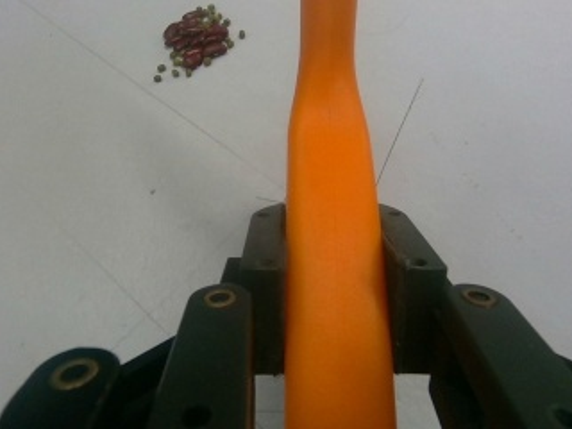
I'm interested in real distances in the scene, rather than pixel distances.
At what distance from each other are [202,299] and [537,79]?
282 millimetres

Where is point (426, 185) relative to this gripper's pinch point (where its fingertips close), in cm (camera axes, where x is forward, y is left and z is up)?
(10.3, -6.8, 2.3)

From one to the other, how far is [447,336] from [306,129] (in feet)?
0.229

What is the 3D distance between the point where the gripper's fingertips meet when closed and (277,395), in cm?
8.8

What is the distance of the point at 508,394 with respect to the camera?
4.9cm

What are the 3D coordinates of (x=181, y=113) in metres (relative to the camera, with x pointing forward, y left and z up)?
(0.240, 0.064, 0.062)

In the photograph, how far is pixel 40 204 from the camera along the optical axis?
0.207m

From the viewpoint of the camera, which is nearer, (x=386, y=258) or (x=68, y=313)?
(x=386, y=258)

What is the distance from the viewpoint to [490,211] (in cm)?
20.8

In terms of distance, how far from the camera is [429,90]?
0.251 metres

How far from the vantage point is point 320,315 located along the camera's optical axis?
80mm

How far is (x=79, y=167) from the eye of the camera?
0.220m

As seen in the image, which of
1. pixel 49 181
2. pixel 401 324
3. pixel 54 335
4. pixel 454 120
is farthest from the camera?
pixel 454 120

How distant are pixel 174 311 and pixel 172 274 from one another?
0.019 metres

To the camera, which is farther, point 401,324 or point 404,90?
point 404,90

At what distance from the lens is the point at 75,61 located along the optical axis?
26.2 centimetres

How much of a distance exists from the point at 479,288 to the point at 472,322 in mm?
12

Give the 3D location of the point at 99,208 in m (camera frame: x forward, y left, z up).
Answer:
(0.207, 0.099, 0.003)

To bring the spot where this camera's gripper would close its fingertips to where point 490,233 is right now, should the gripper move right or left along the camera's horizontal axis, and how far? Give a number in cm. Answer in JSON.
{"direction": "right", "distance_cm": 9.7}

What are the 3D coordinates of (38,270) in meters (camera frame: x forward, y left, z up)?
(0.190, 0.120, -0.027)

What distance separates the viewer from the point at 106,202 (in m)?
0.209

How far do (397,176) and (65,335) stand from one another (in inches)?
7.25

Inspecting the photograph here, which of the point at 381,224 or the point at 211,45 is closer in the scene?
the point at 381,224

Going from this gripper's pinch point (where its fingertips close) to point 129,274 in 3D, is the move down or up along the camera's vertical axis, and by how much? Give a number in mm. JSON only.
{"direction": "down", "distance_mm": 23}

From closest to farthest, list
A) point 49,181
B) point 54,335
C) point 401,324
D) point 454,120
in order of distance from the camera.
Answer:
point 401,324
point 54,335
point 49,181
point 454,120

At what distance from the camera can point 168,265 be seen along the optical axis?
7.55 inches
